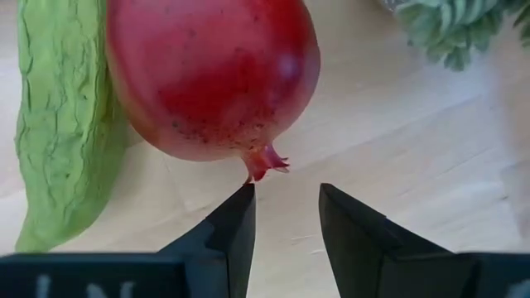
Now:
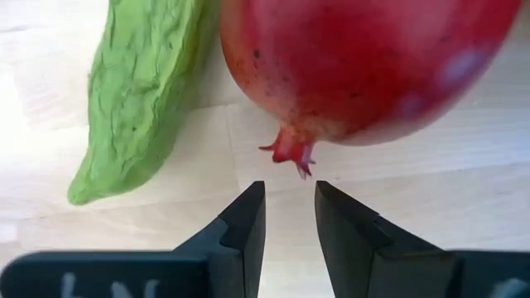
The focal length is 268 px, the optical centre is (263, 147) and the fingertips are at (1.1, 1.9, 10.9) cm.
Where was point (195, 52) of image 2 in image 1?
[109, 98]
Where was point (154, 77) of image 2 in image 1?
[76, 127]
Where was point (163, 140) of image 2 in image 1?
[99, 179]
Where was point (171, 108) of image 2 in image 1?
[99, 150]
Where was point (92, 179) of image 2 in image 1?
[36, 231]
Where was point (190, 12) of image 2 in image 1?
[96, 68]
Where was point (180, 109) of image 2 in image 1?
[110, 149]
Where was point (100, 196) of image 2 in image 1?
[48, 245]
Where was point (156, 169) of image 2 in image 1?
[101, 208]
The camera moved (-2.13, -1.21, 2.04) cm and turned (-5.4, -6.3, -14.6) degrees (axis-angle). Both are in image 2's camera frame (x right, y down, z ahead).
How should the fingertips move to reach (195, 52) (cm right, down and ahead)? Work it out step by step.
Same point in image 1: (109, 98)
Lens distortion: small
Corrected for the turn = (109, 98) rotated by (5.4, 6.3, 14.6) degrees = (162, 42)
Parallax in x = 162 - 195 = -33 px
Pixels from centre = 162 - 263 = -101 px
Depth = (focal length * move right - pixels from centre * move ahead) / parallax = (268 * (-2.13) - (-101) * 2.04) / (-33) = (-570.84 - (-206.04)) / (-33) = -364.8 / (-33) = 11.1 cm
Right of the camera = (x - centre x) * depth / focal length = (195 - 263) * 11.1 / 268 = -2.8 cm
Down from the camera = (y - centre y) * depth / focal length = (52 - 147) * 11.1 / 268 = -3.9 cm
From the fingertips = (right, down, depth) - fingertips = (-2.8, -3.9, 11.1) - (1.1, 1.9, 10.9) = (-3.9, -5.8, 0.2) cm
Between the fingers? no
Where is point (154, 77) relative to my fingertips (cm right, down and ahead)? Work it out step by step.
Same point in image 1: (76, 127)
Lens distortion: small
Corrected for the turn = (76, 127) rotated by (5.4, 6.3, 14.6) degrees = (127, 63)
Parallax in x = 127 - 154 = -27 px
Pixels from centre = 127 - 263 = -136 px
Depth = (focal length * move right - pixels from centre * move ahead) / parallax = (268 * (-2.13) - (-136) * 2.04) / (-27) = (-570.84 - (-277.44)) / (-27) = -293.4 / (-27) = 10.9 cm
Right of the camera = (x - centre x) * depth / focal length = (154 - 263) * 10.9 / 268 = -4.4 cm
Down from the camera = (y - centre y) * depth / focal length = (77 - 147) * 10.9 / 268 = -2.8 cm
From the fingertips = (right, down, depth) - fingertips = (-4.4, -2.8, 10.9) - (1.1, 1.9, 10.9) = (-5.5, -4.7, 0.0) cm
Between the fingers? no
